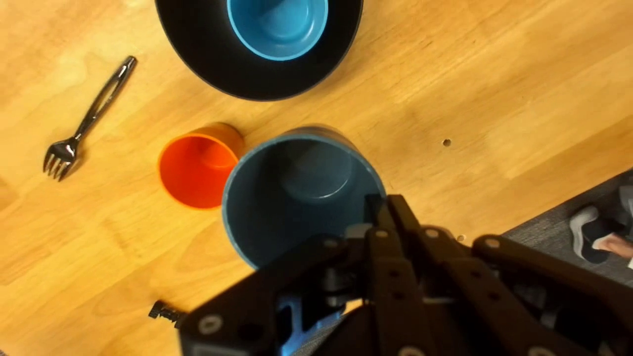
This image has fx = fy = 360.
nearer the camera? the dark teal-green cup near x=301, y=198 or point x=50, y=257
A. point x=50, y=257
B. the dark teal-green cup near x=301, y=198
B
